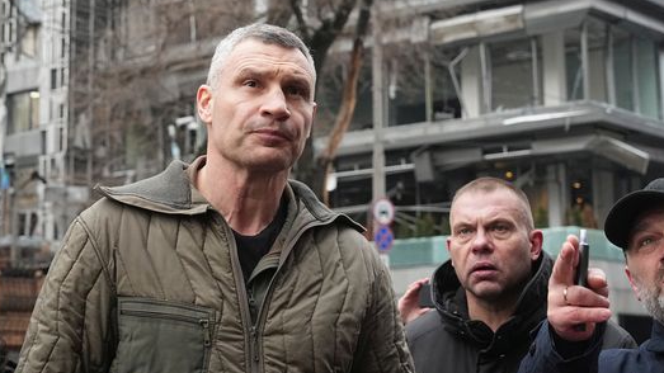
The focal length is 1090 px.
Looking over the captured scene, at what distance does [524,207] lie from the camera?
4412 millimetres

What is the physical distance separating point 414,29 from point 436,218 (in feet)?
23.4

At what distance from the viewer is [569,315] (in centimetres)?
276

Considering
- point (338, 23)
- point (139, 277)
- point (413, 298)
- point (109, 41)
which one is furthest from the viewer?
point (109, 41)

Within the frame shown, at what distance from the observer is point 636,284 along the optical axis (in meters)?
3.28

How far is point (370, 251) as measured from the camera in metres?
3.04

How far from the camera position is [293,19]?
2167 cm

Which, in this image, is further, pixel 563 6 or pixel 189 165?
pixel 563 6

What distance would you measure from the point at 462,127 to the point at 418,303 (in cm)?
2462

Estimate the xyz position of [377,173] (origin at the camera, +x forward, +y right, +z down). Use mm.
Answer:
(21925, 916, -267)

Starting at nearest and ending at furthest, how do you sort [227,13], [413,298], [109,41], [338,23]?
1. [413,298]
2. [338,23]
3. [227,13]
4. [109,41]

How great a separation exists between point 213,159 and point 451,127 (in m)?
27.2

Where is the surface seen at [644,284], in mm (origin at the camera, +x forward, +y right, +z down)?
(3220, 921, 290)

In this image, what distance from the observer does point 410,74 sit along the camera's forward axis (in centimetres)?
2886

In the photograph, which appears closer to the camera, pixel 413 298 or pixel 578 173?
pixel 413 298

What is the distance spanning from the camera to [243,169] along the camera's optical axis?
9.56 feet

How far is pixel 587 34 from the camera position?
29084 mm

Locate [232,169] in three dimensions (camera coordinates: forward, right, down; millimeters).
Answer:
(2933, -265, -46)

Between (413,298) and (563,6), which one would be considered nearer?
(413,298)

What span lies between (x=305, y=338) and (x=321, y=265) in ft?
0.78

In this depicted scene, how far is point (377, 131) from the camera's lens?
870 inches

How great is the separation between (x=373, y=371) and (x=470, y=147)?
27.1m

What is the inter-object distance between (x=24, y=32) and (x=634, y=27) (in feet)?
64.4
